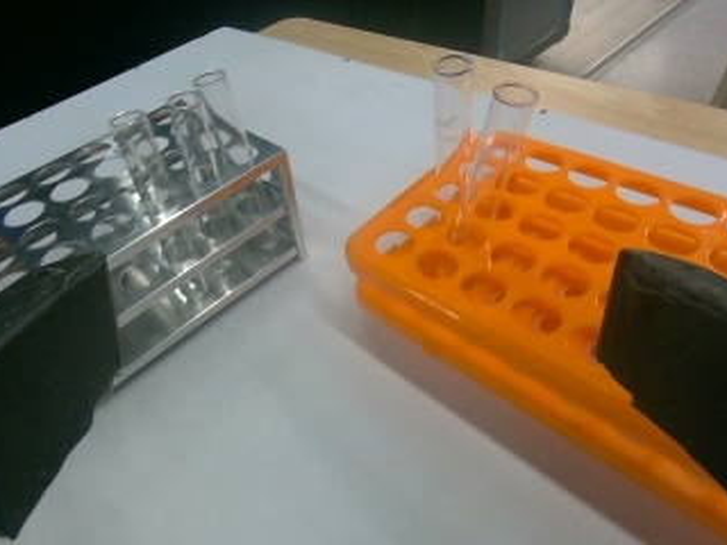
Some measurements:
Tell me how far into the scene the metal rack seen at (67,225) sits, measured from the camera. A rough figure will do. Don't use digits.
Answer:
two hundred nine millimetres
Is point (687,409) set back farther from the camera than the orange rack seen at (546,239)? Return a boolean.
Answer:
false
In three-dimensional space, how far apart are the metal rack seen at (67,225) and the orange rack seen at (546,239)? A rough figure will do. Don't use digits.
Answer:
two hundred twelve millimetres
Which of these two is further from the camera: point (475,53), point (173,471)?
Answer:
point (475,53)
How far from the camera would you say point (26,128) is? A rough figure will do. Don't use digits.
Answer:
four hundred thirty-three millimetres
